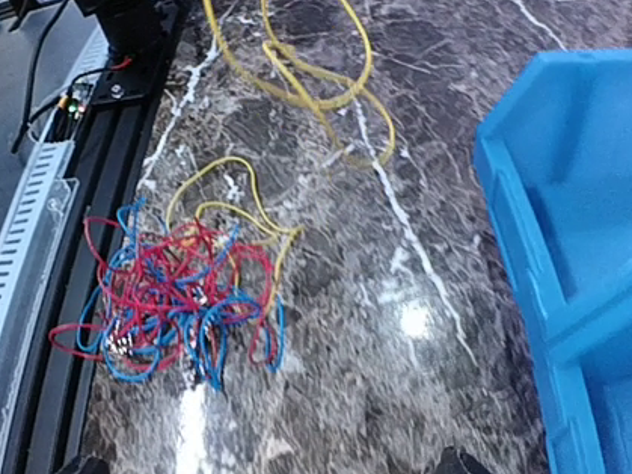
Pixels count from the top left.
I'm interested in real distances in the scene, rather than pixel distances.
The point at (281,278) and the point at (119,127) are 0.237m apart.
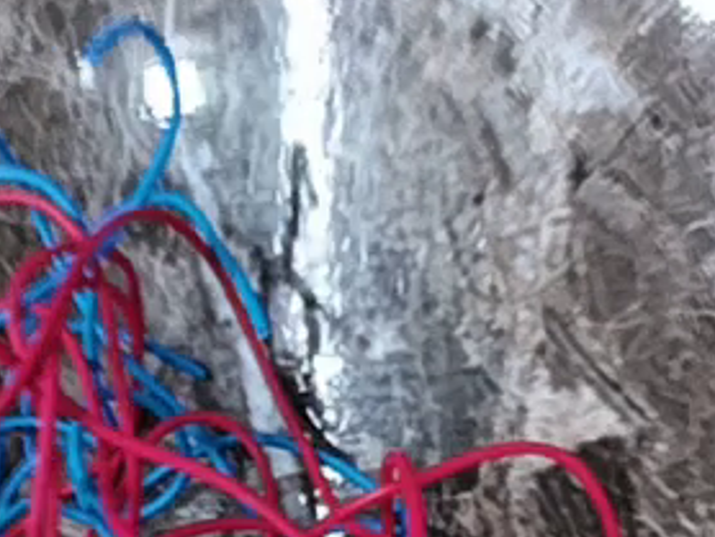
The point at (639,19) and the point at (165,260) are 0.087m apart.
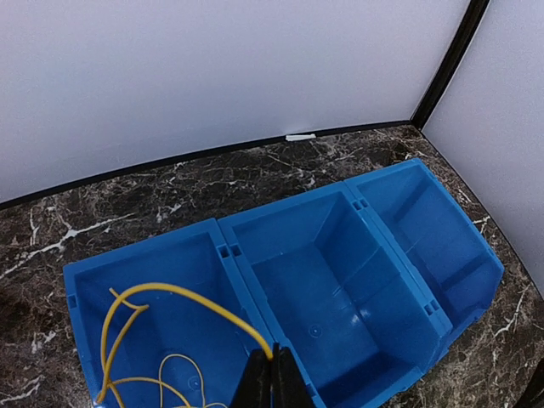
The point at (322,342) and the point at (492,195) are 0.560m apart.
